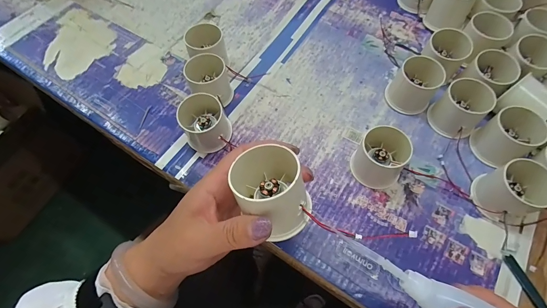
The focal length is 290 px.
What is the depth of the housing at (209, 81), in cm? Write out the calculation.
Endpoints: (222, 59), (222, 105)
Physical size ≈ 6.0 cm
Apparent size = 105 - 59 = 46 px
Depth = focal length · physical size / apparent size = 290 · 6.0 / 46 = 37.8 cm
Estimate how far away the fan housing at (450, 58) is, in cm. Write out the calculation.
Endpoints: (473, 46), (445, 81)
Physical size ≈ 6.0 cm
Apparent size = √((473 - 445)² + (81 - 46)²) = 45 px
Depth = focal length · physical size / apparent size = 290 · 6.0 / 45 = 38.7 cm
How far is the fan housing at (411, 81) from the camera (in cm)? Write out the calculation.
Endpoints: (433, 58), (396, 111)
Physical size ≈ 8.2 cm
Apparent size = √((433 - 396)² + (111 - 58)²) = 65 px
Depth = focal length · physical size / apparent size = 290 · 8.2 / 65 = 36.6 cm
